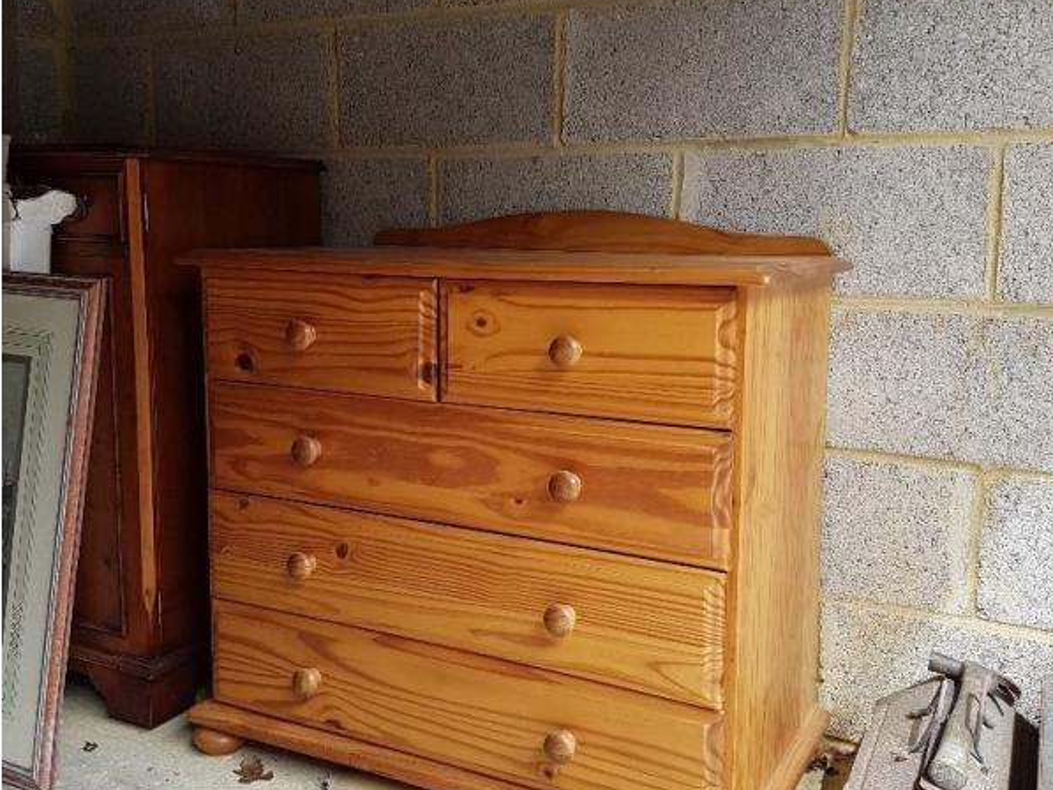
What's the range from the camera to the spot at <835, 182>? Tell me briefly. That's 2.36 m.
Distance of the wooden chest of drawers near <530, 519> from the lens? Tell me briefly. Estimated at 2.16 m.
Work out how far the spot at <718, 505> is from the camera's viewpoint. Tell me briefly. Approximately 2.04 m.
